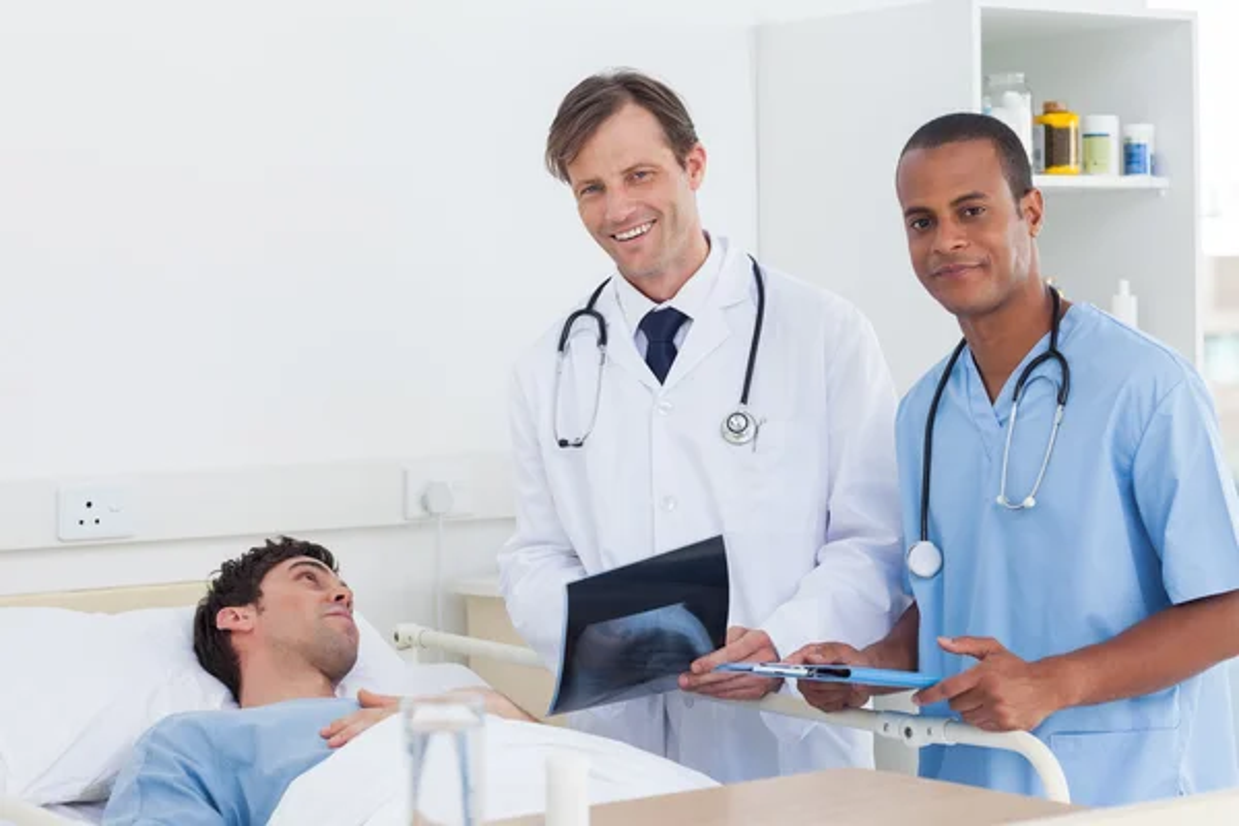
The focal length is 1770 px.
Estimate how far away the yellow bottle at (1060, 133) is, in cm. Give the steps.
Opposite edges: (1057, 101), (1058, 174)
Physical span: about 13.2 cm
Span in the image = sqrt((1058 - 1057)^2 + (174 - 101)^2) = 73 px
Depth = focal length * physical span / span in the image = 1770 * 13.2 / 73 = 320.1 cm
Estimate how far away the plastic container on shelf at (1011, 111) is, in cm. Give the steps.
Opposite edges: (1020, 72), (1028, 160)
Physical span: about 15.8 cm
Span in the image = sqrt((1028 - 1020)^2 + (160 - 72)^2) = 88 px
Depth = focal length * physical span / span in the image = 1770 * 15.8 / 88 = 317.8 cm
